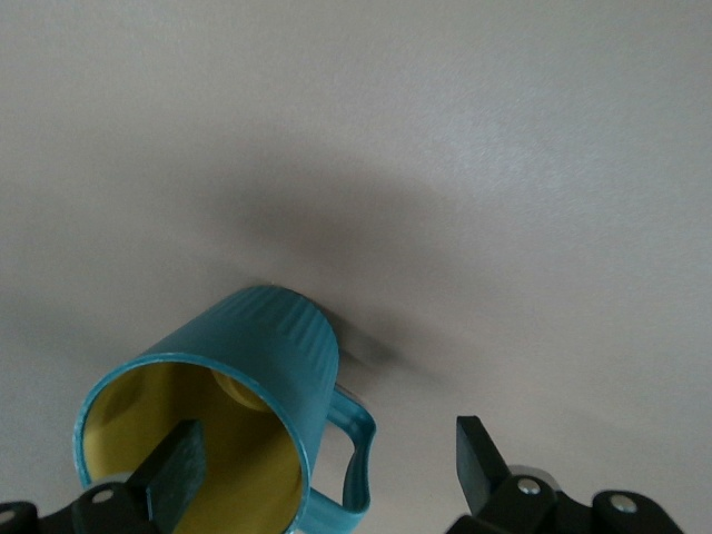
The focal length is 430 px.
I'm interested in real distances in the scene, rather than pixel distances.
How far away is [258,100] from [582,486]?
26.8cm

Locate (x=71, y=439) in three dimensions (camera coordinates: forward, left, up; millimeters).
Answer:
(264, 178, -106)

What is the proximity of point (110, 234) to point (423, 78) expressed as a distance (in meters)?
0.18

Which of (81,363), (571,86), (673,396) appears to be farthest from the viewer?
(81,363)

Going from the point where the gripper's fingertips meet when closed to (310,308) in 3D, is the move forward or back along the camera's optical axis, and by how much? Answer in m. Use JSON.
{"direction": "forward", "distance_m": 0.060}

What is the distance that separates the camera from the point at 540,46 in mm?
192

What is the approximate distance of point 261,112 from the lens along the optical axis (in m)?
0.21

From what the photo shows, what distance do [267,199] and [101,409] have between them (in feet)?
0.39

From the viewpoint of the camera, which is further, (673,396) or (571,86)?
(673,396)

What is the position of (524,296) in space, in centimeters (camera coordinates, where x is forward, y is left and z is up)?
(21.7, -8.4, -1.4)

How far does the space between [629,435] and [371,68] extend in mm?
230

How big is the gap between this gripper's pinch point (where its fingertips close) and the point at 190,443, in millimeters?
50

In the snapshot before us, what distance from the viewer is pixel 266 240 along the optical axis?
22.5 cm

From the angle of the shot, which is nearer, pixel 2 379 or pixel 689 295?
pixel 689 295

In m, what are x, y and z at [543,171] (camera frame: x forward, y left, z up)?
(0.203, -0.088, 0.046)

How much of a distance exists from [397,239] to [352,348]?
0.211 ft

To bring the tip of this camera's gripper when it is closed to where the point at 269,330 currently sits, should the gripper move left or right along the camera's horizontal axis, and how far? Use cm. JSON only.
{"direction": "left", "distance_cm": 2.5}

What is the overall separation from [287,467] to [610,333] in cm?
17.0

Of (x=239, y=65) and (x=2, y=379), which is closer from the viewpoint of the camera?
(x=239, y=65)

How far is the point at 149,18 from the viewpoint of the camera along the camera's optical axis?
207 millimetres

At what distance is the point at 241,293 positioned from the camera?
219mm

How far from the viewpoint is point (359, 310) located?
0.23 m

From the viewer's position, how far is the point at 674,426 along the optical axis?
22.3cm

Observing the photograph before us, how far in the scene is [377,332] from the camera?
0.752ft

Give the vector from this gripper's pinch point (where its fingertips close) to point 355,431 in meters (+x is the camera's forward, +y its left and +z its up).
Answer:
(0.059, -0.009, -0.025)

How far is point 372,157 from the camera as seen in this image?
21.0 cm

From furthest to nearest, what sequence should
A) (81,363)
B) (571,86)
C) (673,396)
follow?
(81,363), (673,396), (571,86)
